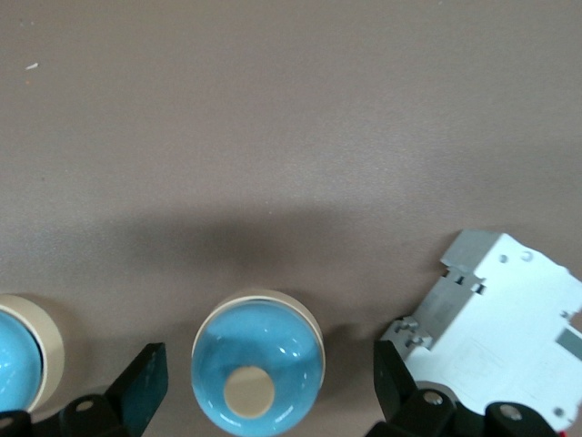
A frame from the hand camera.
I need to line up with the white breaker block @ column 495, row 314. How far sideways (m)? Positive means right. -> 0.090
Estimate depth: the white breaker block @ column 495, row 314. Use m. -> 0.137
